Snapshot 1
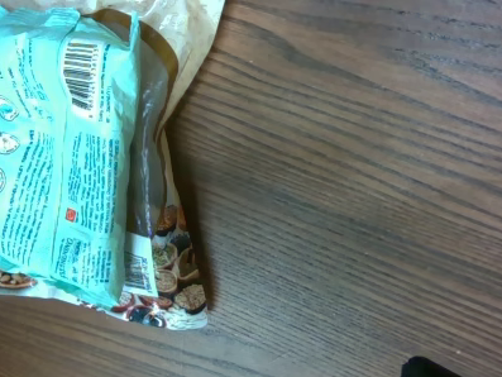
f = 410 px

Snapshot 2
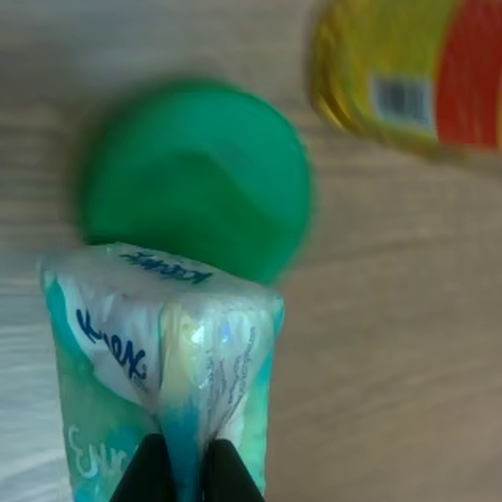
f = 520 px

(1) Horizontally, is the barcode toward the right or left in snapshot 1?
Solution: left
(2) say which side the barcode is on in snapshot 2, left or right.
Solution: right
